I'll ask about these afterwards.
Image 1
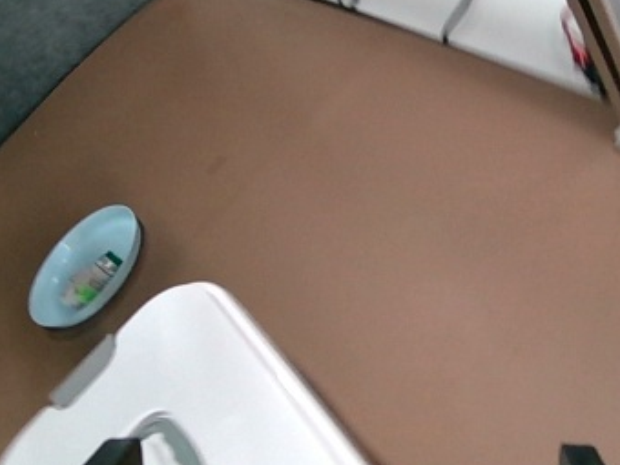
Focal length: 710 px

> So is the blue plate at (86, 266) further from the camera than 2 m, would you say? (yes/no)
No.
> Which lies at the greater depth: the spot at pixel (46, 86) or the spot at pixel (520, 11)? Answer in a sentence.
Between the spot at pixel (46, 86) and the spot at pixel (520, 11), the object deeper in the scene is the spot at pixel (46, 86).
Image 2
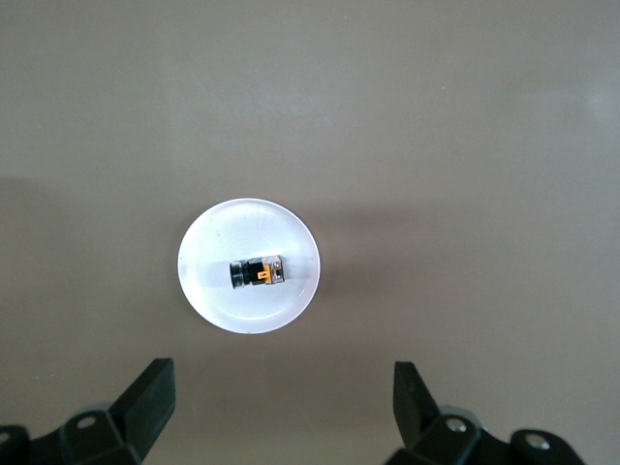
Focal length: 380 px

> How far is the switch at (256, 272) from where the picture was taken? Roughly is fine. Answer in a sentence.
The switch at (256, 272) appears at a camera distance of 0.47 m.
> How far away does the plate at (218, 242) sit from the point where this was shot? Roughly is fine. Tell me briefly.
The depth of the plate at (218, 242) is 0.50 m.
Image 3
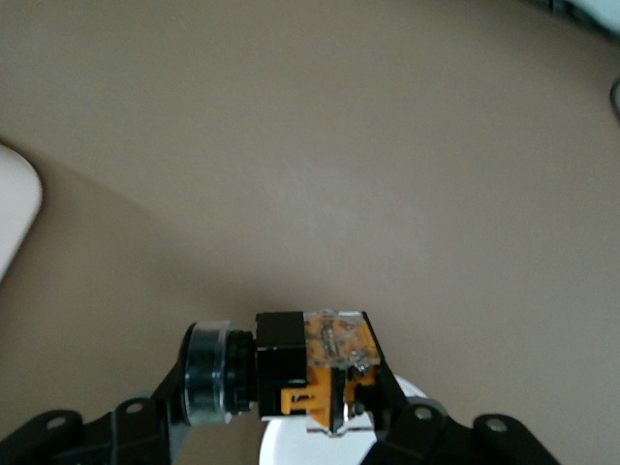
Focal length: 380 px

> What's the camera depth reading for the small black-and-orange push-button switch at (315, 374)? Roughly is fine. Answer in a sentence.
The small black-and-orange push-button switch at (315, 374) appears at a camera distance of 0.12 m.
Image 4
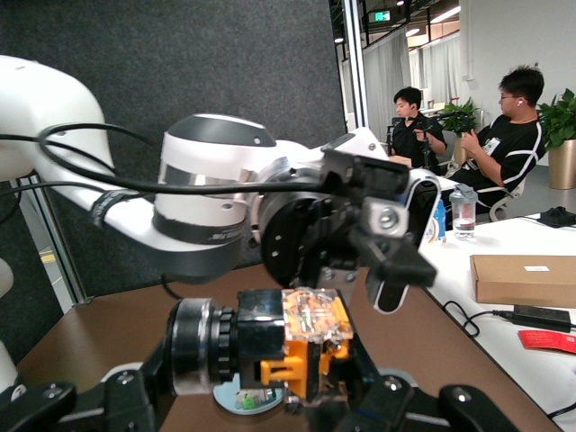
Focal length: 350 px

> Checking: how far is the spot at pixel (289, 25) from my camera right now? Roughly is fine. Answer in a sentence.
In camera coordinates, the spot at pixel (289, 25) has a depth of 1.25 m.
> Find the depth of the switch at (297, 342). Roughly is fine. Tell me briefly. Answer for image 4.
The camera depth at the switch at (297, 342) is 0.12 m.
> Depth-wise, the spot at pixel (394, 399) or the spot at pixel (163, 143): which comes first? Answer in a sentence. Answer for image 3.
From the camera's viewpoint, the closer of the spot at pixel (394, 399) and the spot at pixel (163, 143) is the spot at pixel (394, 399).
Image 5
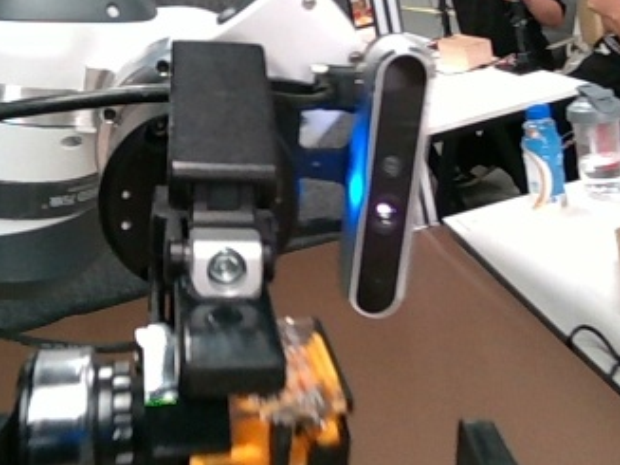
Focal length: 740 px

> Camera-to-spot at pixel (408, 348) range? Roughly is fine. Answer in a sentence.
The spot at pixel (408, 348) has a depth from the camera of 1.04 m.
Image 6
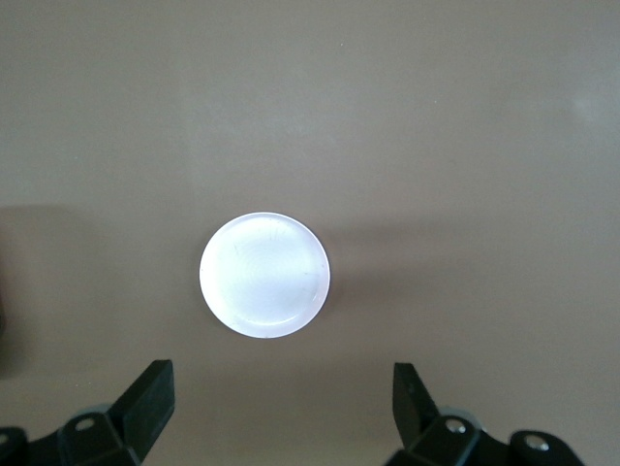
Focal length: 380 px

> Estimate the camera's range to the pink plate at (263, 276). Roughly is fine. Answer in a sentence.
Measured from the camera, the pink plate at (263, 276) is 0.55 m away.
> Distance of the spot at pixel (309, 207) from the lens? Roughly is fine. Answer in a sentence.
In this image, the depth of the spot at pixel (309, 207) is roughly 0.54 m.
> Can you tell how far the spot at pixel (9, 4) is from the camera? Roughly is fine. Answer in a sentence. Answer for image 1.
Judging by eye, the spot at pixel (9, 4) is 1.44 m from the camera.
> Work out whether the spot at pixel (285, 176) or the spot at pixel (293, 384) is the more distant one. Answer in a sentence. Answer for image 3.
For the spot at pixel (285, 176) versus the spot at pixel (293, 384), the deeper object is the spot at pixel (285, 176).
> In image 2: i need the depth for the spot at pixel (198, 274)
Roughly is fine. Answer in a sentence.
From where the picture was taken, the spot at pixel (198, 274) is about 0.50 m away.
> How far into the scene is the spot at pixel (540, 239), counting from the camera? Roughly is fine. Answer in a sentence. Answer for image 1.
The camera depth at the spot at pixel (540, 239) is 0.58 m.
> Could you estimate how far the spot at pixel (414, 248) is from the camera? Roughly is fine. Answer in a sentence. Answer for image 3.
The z-distance from the camera to the spot at pixel (414, 248) is 0.37 m.
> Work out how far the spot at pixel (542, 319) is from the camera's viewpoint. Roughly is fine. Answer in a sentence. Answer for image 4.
The spot at pixel (542, 319) lies at roughly 0.81 m from the camera.
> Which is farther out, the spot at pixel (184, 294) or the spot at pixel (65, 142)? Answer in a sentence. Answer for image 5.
Between the spot at pixel (184, 294) and the spot at pixel (65, 142), the more distant from the lens is the spot at pixel (65, 142).
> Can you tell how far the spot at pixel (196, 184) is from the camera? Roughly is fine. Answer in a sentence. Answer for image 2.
The spot at pixel (196, 184) appears at a camera distance of 0.49 m.
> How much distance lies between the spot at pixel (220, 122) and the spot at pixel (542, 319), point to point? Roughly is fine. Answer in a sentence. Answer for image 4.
Measured in 3D, the distance from the spot at pixel (220, 122) to the spot at pixel (542, 319) is 0.89 m.
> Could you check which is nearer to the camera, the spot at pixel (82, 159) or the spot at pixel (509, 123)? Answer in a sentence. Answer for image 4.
Comparing the spot at pixel (82, 159) and the spot at pixel (509, 123), the smaller distance from the camera belongs to the spot at pixel (82, 159).
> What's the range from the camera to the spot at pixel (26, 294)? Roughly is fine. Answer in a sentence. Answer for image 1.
The z-distance from the camera to the spot at pixel (26, 294) is 1.07 m.
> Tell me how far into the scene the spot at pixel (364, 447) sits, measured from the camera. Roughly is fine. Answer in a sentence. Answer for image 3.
Relative to the camera, the spot at pixel (364, 447) sits at a depth of 0.36 m.
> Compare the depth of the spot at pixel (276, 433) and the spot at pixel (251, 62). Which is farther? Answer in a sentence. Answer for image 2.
Comparing the spot at pixel (251, 62) and the spot at pixel (276, 433), the more distant object is the spot at pixel (276, 433).
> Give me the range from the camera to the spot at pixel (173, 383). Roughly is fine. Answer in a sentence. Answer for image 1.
Seen from the camera, the spot at pixel (173, 383) lies at a depth of 0.51 m.
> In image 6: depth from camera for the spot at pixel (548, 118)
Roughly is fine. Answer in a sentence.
The distance between the lens and the spot at pixel (548, 118) is 0.52 m.
